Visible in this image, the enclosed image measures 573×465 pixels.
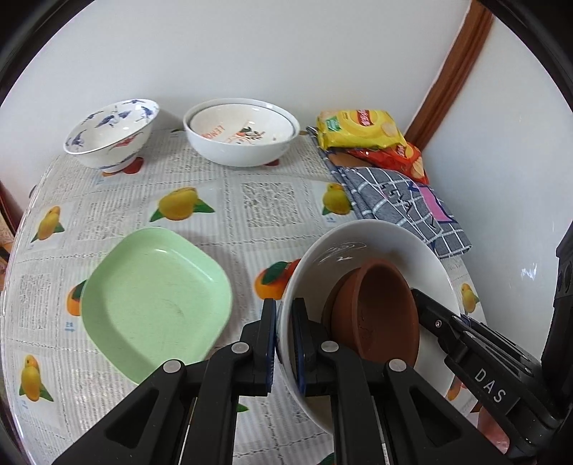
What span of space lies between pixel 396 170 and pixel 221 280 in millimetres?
432

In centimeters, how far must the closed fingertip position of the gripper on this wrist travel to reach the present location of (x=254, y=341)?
4.8

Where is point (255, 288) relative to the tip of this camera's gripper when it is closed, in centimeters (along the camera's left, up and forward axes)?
(3.0, -1.0, 11.4)

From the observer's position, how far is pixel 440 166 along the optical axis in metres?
0.502

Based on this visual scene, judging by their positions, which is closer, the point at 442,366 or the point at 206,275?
the point at 442,366

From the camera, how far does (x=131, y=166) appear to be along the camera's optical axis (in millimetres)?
295

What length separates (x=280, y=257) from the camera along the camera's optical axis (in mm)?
274

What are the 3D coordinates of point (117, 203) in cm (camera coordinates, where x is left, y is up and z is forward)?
(24.4, 6.7, 25.2)

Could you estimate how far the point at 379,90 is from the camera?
1.361ft

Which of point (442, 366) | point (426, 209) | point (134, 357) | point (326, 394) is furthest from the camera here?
point (426, 209)

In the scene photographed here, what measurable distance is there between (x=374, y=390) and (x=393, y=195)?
36.4 centimetres

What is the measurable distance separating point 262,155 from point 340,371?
0.302m

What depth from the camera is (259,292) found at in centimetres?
24.4

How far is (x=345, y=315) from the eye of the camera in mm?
92

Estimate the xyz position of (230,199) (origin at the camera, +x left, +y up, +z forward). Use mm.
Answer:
(74, 70, 298)

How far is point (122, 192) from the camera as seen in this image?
0.263 metres

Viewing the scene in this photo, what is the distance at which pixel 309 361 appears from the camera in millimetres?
71

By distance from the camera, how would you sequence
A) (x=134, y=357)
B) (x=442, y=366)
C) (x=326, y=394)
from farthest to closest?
(x=134, y=357)
(x=442, y=366)
(x=326, y=394)

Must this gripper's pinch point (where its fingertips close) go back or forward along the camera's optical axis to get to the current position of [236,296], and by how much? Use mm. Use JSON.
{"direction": "forward", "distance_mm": 103}

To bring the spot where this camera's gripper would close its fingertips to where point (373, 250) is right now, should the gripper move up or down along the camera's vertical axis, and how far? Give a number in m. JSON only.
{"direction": "up", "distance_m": 0.034}

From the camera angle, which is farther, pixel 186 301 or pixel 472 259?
pixel 472 259

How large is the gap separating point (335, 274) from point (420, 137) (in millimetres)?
669

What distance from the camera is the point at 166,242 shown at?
212 mm

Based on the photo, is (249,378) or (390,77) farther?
(390,77)

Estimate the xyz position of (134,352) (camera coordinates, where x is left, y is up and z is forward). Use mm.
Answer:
(145, -100, 161)

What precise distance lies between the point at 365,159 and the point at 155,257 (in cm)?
44.8

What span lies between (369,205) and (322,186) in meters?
0.088
